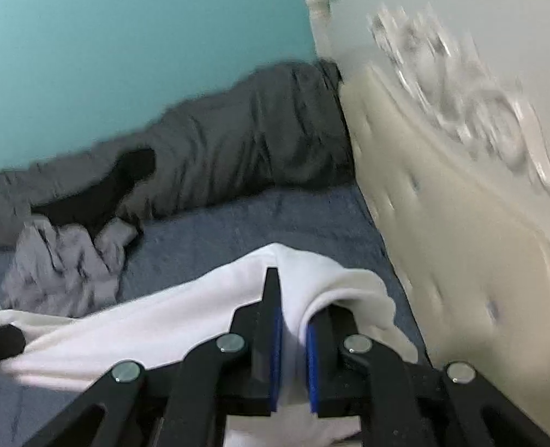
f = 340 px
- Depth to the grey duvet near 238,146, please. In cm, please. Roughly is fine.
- It's about 78cm away.
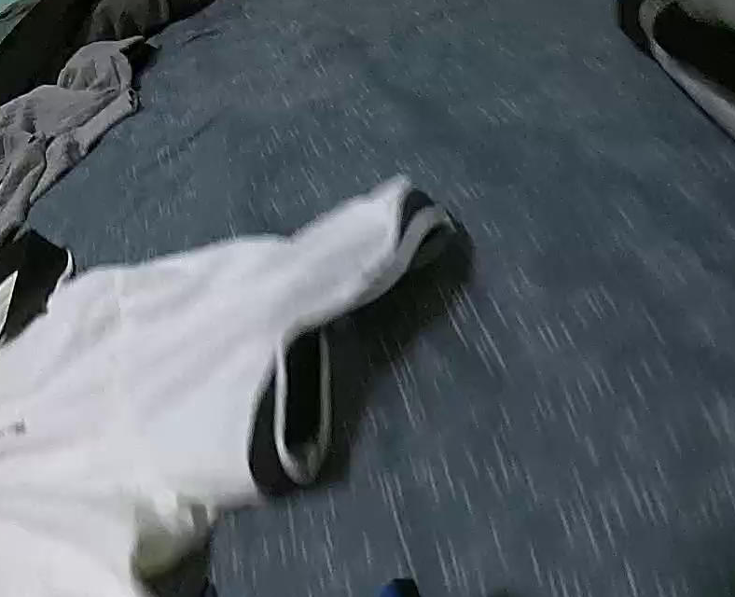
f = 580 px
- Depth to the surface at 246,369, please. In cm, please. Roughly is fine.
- It's about 23cm away.
